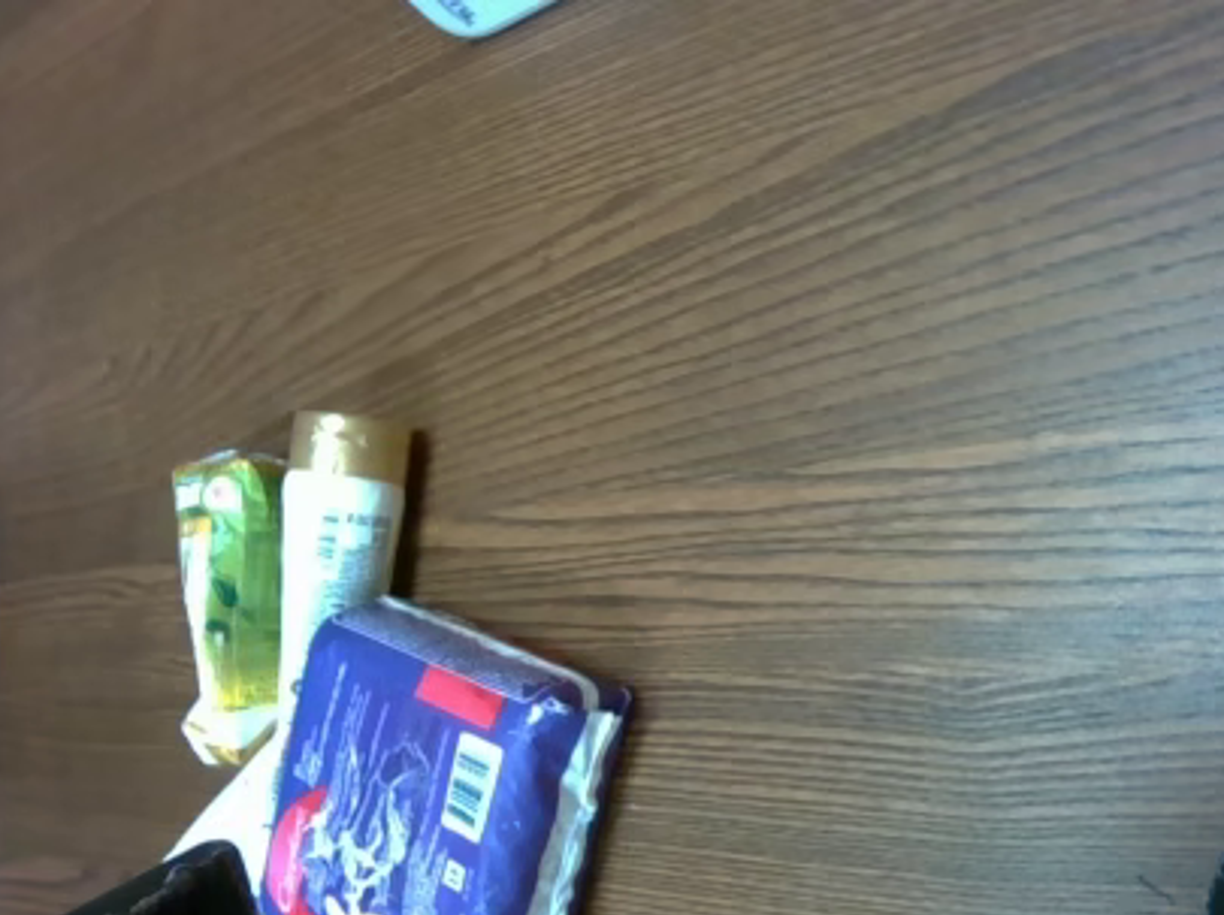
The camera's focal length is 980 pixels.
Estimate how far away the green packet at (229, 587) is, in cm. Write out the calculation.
Real span ≈ 13.4 cm
Edge pixels: (229, 451), (229, 762)
Span in the image = 762 - 451 = 311 px
Depth = focal length · real span / span in the image = 980 · 13.4 / 311 = 42.2 cm
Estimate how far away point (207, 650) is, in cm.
41.4
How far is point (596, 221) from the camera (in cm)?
39.0
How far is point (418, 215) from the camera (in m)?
0.442
